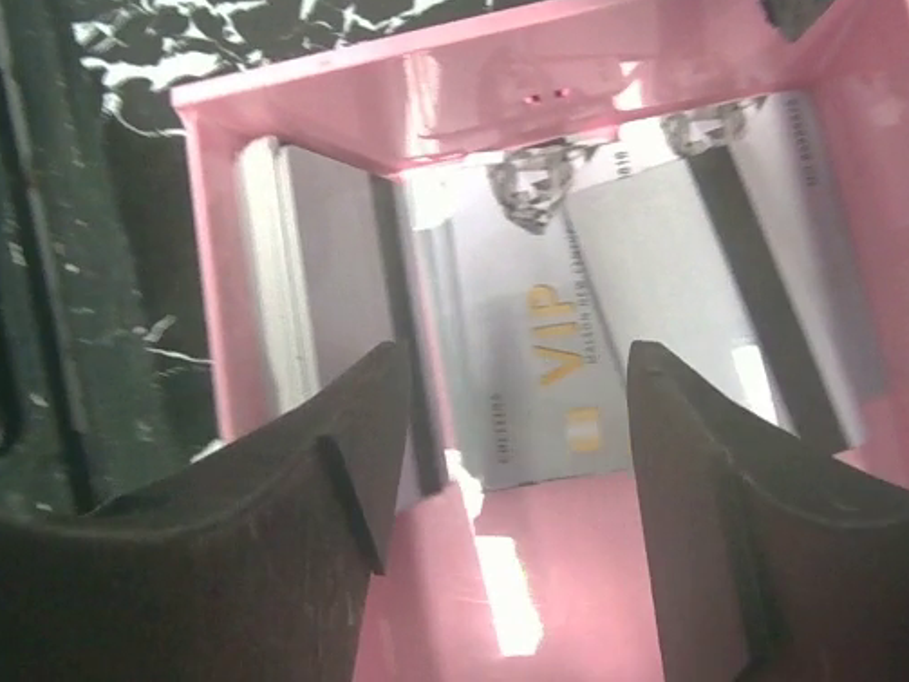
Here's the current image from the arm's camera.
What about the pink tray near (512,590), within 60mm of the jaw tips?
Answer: no
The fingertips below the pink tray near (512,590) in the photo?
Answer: no
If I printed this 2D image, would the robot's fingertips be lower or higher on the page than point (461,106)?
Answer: lower
